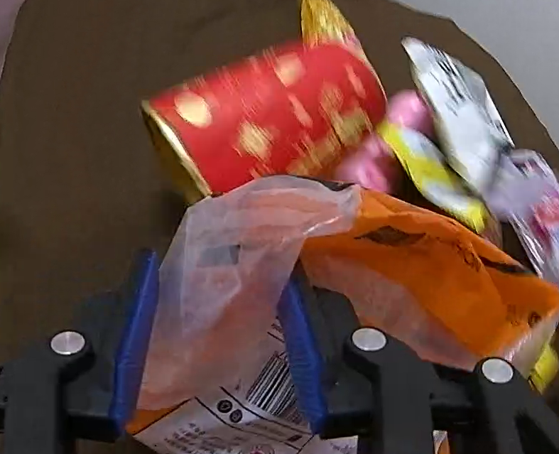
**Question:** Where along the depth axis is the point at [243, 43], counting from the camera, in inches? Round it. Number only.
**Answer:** 11

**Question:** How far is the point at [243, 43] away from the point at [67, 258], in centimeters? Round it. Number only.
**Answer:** 19

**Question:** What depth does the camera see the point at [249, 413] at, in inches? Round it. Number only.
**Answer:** 5

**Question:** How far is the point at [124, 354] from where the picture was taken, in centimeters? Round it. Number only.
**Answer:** 7

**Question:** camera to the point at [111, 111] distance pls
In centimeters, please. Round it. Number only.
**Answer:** 21

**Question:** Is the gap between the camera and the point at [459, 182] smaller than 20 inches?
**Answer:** yes

